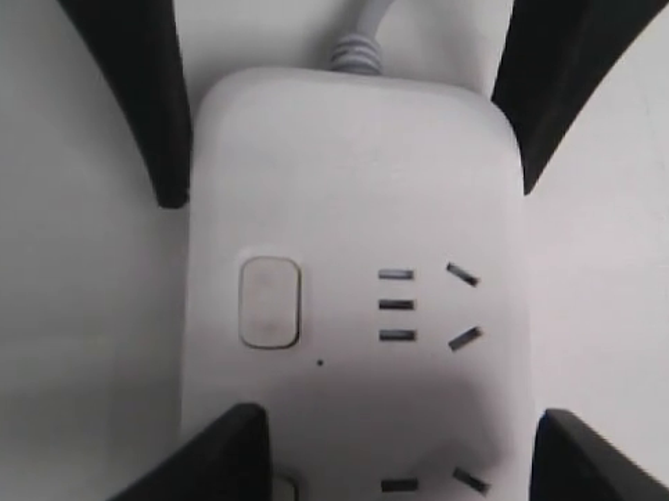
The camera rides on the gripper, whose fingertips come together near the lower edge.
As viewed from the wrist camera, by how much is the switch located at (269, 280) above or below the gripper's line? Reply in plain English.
Shift 32 mm up to line up.
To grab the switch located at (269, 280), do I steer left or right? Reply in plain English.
It's left for the switch located at (269, 280).
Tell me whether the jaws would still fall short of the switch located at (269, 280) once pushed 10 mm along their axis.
Yes.
